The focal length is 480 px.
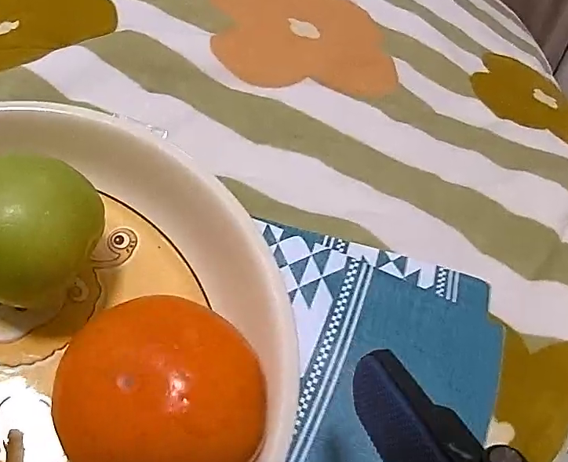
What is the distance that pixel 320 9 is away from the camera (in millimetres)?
673

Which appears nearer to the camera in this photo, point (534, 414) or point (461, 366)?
point (461, 366)

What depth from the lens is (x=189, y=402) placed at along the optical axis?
110mm

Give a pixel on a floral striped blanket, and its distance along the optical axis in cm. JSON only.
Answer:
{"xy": [227, 57], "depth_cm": 56.4}

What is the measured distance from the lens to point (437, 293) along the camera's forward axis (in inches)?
8.48

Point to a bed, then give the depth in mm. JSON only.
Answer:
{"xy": [303, 11], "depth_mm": 659}

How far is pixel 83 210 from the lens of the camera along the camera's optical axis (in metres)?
0.14

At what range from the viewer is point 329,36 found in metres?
0.64

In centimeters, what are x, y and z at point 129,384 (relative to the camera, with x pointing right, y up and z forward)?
(-3.6, -3.8, 11.0)

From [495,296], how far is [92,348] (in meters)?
0.44

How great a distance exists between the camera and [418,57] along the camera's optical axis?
676 millimetres

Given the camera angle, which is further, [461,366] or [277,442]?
[461,366]

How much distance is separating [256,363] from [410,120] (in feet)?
1.71

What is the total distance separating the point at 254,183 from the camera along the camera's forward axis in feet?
1.55

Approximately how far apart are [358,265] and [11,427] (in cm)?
15.1

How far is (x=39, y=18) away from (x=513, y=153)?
2.114 feet

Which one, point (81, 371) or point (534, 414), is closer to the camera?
point (81, 371)

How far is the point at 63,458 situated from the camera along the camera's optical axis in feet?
0.43

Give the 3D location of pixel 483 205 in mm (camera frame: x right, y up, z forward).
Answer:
(233, 26, 522)
